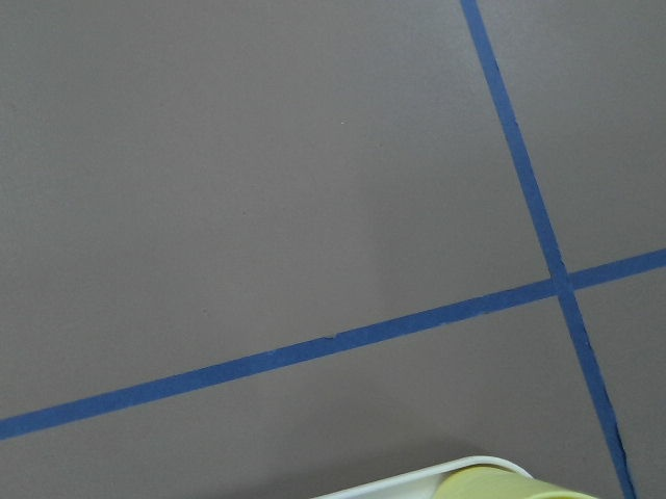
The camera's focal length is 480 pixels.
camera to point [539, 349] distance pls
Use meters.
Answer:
0.266 metres.
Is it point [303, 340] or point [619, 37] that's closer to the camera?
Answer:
Point [303, 340].
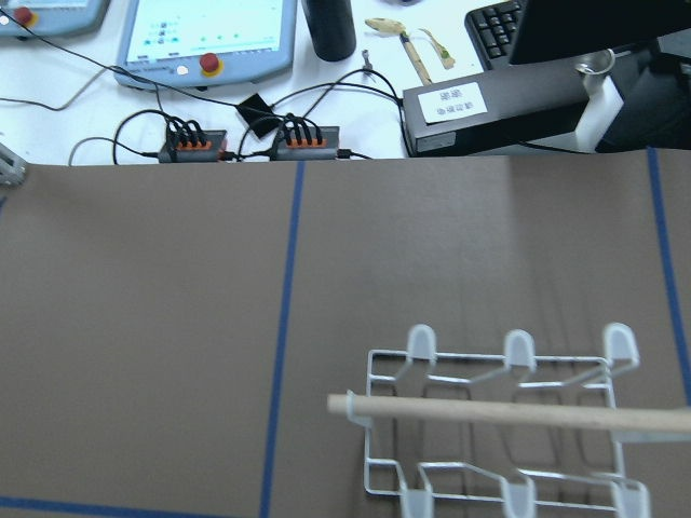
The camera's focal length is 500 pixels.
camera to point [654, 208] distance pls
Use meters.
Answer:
0.532 metres.
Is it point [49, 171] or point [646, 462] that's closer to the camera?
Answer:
Point [646, 462].
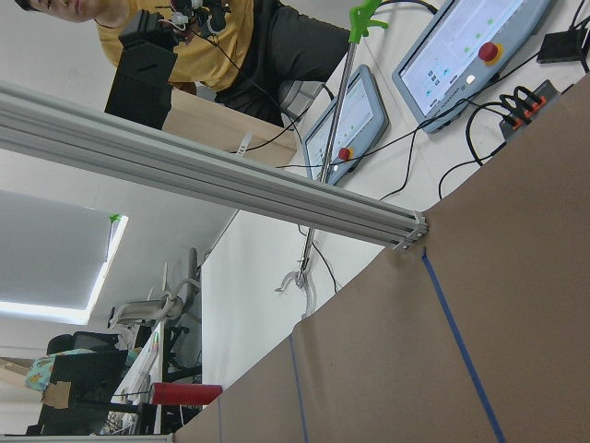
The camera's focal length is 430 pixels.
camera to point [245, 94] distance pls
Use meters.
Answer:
1.587 metres.
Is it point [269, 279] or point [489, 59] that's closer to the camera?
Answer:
Point [489, 59].
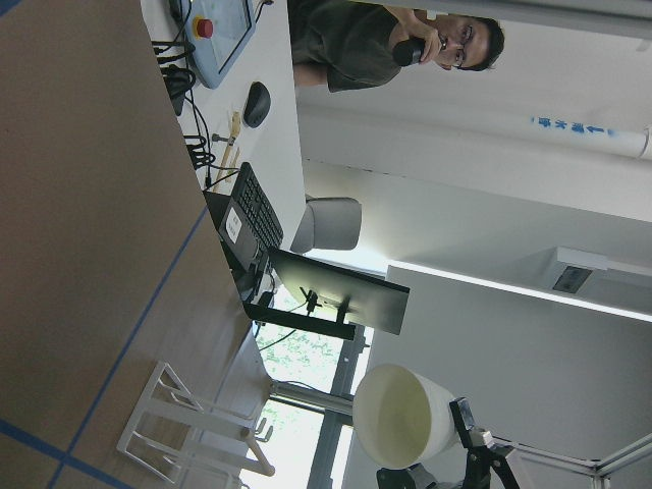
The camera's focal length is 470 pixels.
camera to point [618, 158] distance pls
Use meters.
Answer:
2.317 metres.
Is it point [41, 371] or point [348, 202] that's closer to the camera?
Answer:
Point [41, 371].
